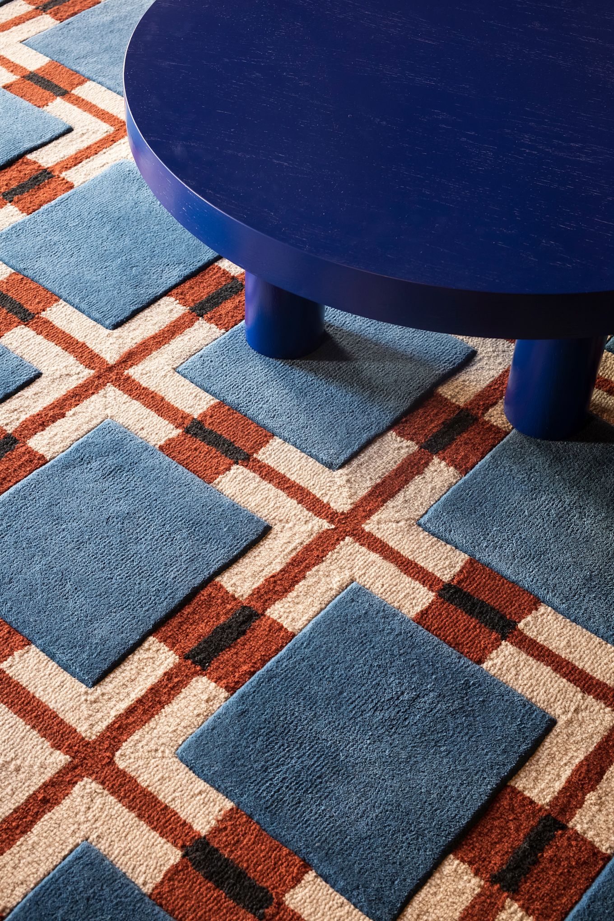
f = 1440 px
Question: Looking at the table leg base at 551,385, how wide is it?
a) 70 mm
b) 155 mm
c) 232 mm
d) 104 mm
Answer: d

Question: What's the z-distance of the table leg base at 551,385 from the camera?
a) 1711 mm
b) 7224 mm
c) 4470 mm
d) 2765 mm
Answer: a

